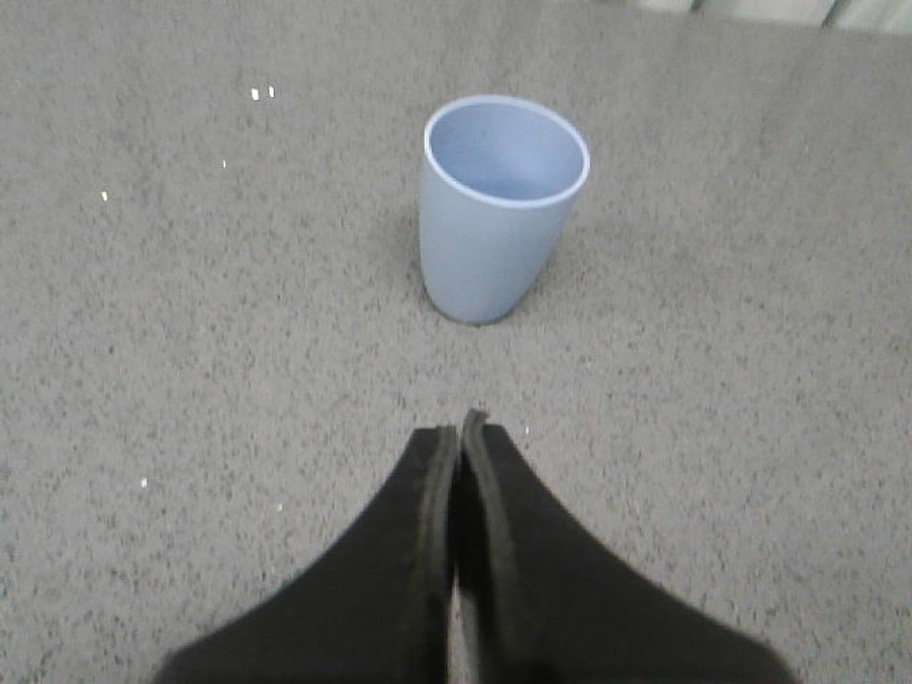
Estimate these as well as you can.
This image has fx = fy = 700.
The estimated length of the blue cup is 11.8 centimeters.
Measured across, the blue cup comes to 6.9 centimeters.
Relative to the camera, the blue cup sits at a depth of 37.7 centimeters.
